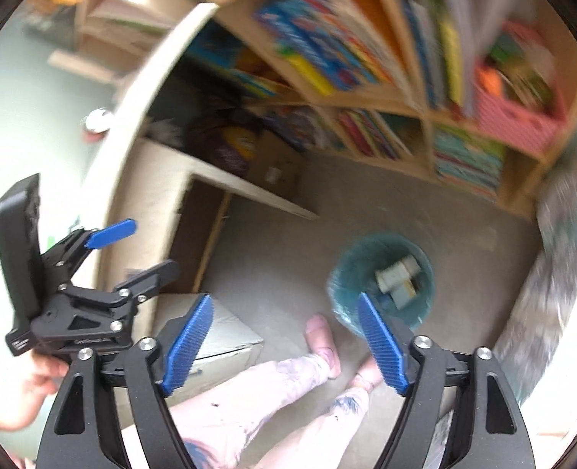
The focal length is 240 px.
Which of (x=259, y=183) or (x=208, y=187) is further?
(x=208, y=187)

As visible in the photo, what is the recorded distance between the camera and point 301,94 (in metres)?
0.510

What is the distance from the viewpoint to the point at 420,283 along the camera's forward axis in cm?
56.0

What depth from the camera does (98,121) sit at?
32.1 cm

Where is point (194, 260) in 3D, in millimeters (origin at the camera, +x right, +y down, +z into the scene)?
(-470, 132, 1108)

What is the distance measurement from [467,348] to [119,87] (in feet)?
4.674

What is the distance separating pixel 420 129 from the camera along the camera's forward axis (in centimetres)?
69.8

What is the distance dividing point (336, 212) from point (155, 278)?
78.3 cm

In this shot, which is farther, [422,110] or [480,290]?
[480,290]

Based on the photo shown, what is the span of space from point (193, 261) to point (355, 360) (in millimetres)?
866

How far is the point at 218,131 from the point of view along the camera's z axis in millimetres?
737

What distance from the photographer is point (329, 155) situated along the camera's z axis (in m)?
0.922

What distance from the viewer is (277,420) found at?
83.1 centimetres

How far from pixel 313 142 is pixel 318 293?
58.8 centimetres

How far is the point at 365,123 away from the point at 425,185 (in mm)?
297

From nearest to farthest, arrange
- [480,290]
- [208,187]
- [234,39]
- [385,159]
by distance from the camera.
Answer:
[234,39]
[480,290]
[385,159]
[208,187]

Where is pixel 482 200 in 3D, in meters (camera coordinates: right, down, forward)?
(0.634, -0.112, 0.569)

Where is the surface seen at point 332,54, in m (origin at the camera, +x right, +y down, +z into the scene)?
(0.096, -0.385, 0.387)

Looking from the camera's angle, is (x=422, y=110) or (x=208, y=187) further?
(x=208, y=187)

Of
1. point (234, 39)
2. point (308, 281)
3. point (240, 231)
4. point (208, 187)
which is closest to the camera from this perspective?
point (234, 39)

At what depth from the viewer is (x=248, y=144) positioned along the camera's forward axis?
72.8 cm

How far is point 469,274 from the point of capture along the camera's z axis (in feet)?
1.864

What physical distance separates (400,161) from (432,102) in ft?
1.390
